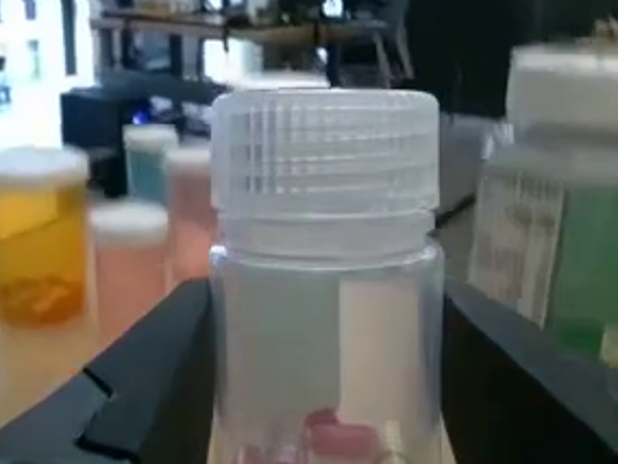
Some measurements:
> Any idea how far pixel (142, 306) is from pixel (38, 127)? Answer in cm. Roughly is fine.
About 439 centimetres apart.
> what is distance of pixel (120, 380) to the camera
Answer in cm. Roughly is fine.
It's roughly 7 centimetres from the lens.
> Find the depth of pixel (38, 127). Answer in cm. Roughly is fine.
Somewhere near 427 centimetres.
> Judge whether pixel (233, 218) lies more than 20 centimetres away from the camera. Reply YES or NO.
NO
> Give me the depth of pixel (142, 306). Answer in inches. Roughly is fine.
About 10 inches.
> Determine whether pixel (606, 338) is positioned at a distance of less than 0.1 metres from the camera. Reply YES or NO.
NO
